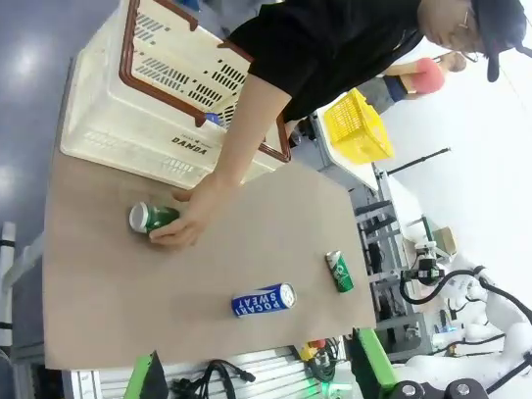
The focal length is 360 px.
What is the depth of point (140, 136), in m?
0.524
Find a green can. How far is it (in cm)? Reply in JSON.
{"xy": [336, 262], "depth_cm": 107.4}
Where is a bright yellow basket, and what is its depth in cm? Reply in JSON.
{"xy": [358, 134], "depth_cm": 140.3}
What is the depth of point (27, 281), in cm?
112.7
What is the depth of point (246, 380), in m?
0.870
